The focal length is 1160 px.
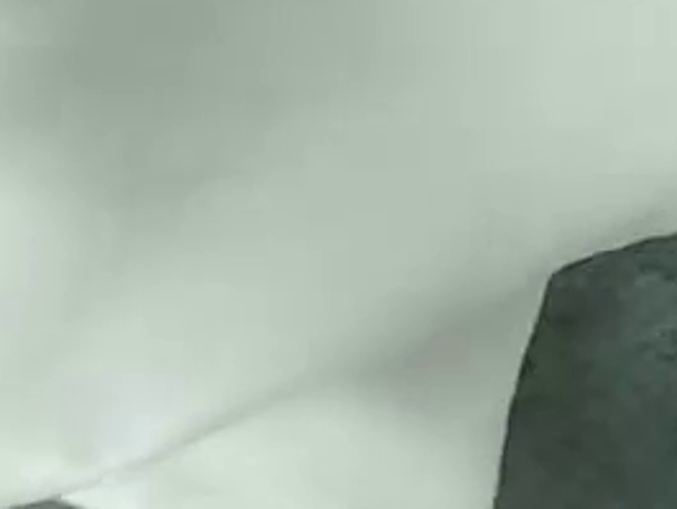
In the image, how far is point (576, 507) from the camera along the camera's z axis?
18.6 cm

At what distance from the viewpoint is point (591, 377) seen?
0.18m

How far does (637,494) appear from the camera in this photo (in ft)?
0.61

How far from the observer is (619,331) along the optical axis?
18.0 cm

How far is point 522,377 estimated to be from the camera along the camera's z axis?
0.594 ft

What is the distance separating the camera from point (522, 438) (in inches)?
7.21

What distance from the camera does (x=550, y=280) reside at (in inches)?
6.99
